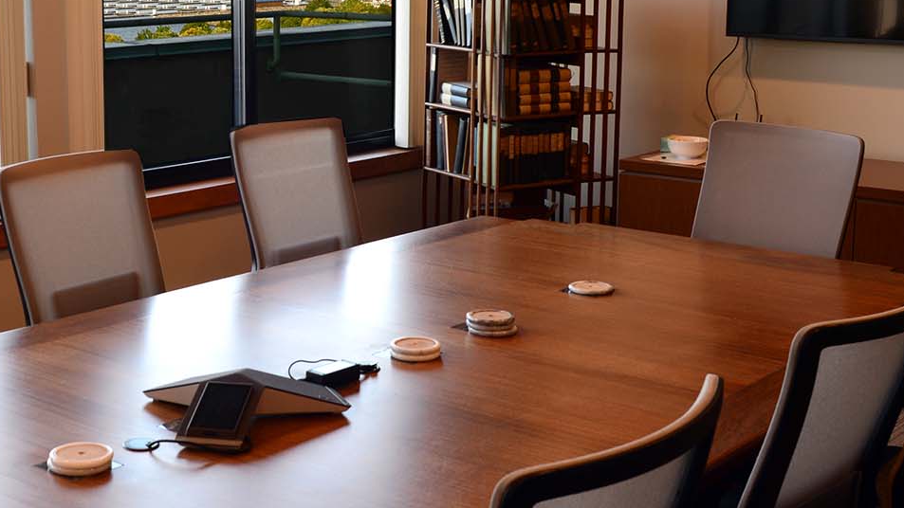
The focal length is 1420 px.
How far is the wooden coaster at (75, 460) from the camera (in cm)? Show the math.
Endpoints: (45, 460), (113, 460)
Actual size ≈ 11.0 cm
Apparent size = 113 − 45 = 68 px
Depth = focal length × actual size / apparent size = 1420 × 11.0 / 68 = 229.7 cm
